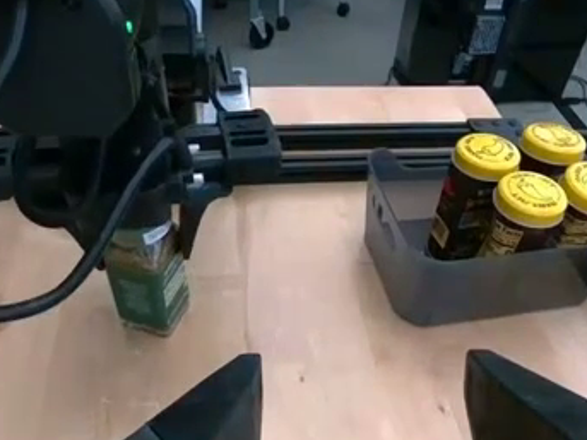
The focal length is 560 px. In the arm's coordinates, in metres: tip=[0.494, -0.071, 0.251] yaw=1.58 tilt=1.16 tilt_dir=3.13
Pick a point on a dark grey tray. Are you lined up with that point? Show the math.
Dark grey tray: at (500, 286)
Where the gripper would land if it went straight down: below the picture
Error right in the picture ≈ 0.141 m
Error up in the picture ≈ 0.229 m
Picture right, in the arm's axes = (cos(yaw), sin(yaw)) = (cos(1.58), sin(1.58)) = (-0.009, 1.000)
Picture up, in the arm's axes = (-sin(yaw), cos(yaw)) = (-1.000, -0.009)
Move = error right * picture right + error up * picture up = 0.141 * (-0.009, 1.000) + 0.229 * (-1.000, -0.009) = (-0.230, 0.139) m
Target = tip + move = (0.494, -0.071) + (-0.230, 0.139) = (0.264, 0.068) m
Length of the move = sqrt((-0.230)^2 + 0.139^2) = 0.269 m
Lined up (within 0.02 m)? 0.269 >= 0.02, so no
